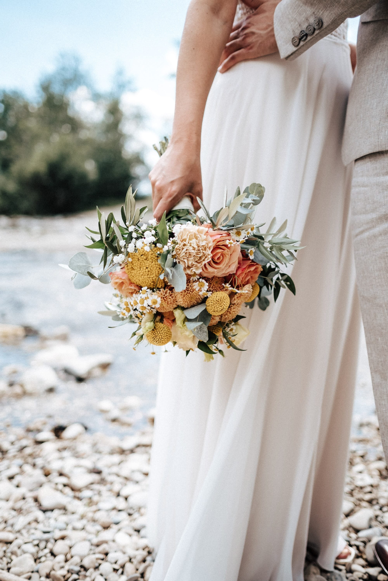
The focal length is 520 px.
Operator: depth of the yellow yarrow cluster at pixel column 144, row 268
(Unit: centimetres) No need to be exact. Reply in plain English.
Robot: Relative to the camera, the yellow yarrow cluster at pixel column 144, row 268 sits at a depth of 86 cm.
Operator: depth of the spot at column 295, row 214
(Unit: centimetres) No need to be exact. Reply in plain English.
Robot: Relative to the camera, the spot at column 295, row 214 sits at a depth of 107 cm.
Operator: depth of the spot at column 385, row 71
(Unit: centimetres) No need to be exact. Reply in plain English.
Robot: Relative to the camera, the spot at column 385, row 71 sits at a depth of 91 cm.
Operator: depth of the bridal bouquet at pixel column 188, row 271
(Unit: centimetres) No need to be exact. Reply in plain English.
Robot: Relative to the camera, the bridal bouquet at pixel column 188, row 271 sits at a depth of 86 cm.
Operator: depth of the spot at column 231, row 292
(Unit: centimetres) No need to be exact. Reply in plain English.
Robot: Relative to the camera, the spot at column 231, row 292 sits at a depth of 90 cm.
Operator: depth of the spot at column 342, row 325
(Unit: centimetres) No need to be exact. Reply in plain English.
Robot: Relative to the camera, the spot at column 342, row 325 sits at a depth of 123 cm.
